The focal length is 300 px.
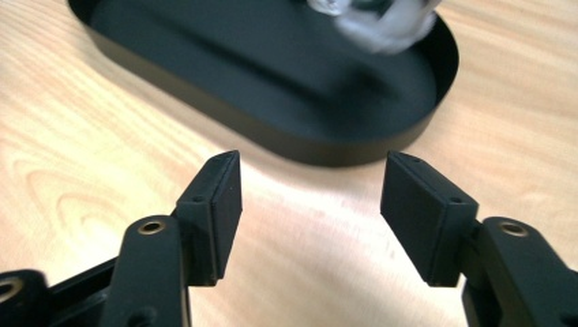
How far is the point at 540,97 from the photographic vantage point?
202 mm

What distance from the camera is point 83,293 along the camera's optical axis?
0.065 m

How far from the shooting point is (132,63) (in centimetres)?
20.1

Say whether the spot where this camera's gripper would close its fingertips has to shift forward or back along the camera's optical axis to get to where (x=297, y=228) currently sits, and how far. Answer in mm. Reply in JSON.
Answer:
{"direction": "forward", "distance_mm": 48}

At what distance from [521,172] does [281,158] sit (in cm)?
14.3

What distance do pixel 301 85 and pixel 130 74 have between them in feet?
0.419

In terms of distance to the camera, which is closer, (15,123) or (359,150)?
(359,150)

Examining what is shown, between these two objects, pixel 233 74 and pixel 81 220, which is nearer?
pixel 81 220

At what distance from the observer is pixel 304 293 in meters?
0.144

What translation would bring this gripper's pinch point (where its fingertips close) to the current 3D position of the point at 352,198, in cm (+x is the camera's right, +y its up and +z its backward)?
(2.8, -1.1, -5.6)

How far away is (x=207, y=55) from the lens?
0.732 ft

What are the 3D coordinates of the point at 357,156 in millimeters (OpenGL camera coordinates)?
(38, 5, -162)

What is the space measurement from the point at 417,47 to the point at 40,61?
0.945 feet

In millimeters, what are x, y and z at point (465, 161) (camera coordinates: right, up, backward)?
(108, 2, -178)

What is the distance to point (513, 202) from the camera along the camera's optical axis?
0.543ft

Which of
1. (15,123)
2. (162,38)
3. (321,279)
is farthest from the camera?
(162,38)

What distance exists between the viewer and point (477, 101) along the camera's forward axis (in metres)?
0.201

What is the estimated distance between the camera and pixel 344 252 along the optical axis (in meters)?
0.153

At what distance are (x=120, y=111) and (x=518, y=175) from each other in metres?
0.256

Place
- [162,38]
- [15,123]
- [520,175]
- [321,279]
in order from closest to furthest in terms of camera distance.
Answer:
[321,279] < [520,175] < [15,123] < [162,38]

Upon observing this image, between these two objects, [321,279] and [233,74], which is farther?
[233,74]

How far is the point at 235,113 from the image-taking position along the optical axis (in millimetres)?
168

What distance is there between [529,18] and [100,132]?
342mm

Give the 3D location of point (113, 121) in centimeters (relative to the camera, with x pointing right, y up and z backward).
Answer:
(-11.6, 2.8, -19.7)

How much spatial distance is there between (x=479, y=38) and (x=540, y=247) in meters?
0.228

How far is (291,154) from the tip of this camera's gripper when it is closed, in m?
0.061

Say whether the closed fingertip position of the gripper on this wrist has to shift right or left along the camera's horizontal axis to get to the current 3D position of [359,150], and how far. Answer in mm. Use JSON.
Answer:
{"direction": "right", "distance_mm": 29}
